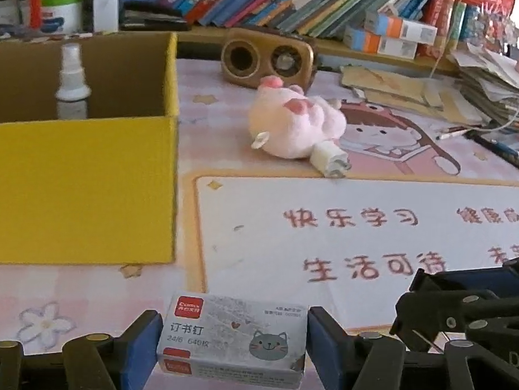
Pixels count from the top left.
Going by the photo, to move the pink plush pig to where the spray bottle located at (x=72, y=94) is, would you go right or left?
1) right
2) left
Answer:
2) left
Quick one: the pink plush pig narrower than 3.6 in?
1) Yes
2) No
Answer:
1) Yes
